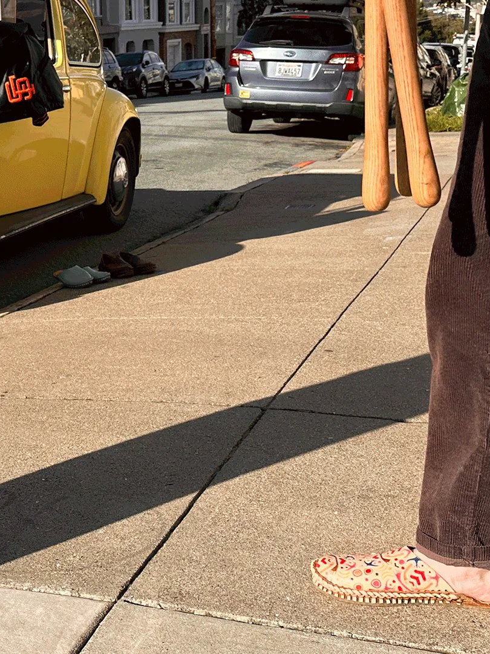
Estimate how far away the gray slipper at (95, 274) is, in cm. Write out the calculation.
Edges: (83, 269), (111, 277)
Real size across the line of sight ~ 18.4 cm
Size in pixels = sqrt((111 - 83)**2 + (277 - 269)**2) = 29 px
Focal length ~ 1020 px
Distance = focal length * real size / size in pixels = 1020 * 18.4 / 29 = 647.2 cm
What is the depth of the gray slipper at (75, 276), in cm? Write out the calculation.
Edges: (55, 276), (92, 277)
Real size across the line of sight ~ 23.7 cm
Size in pixels = sqrt((92 - 55)**2 + (277 - 276)**2) = 37 px
Distance = focal length * real size / size in pixels = 1020 * 23.7 / 37 = 653.4 cm
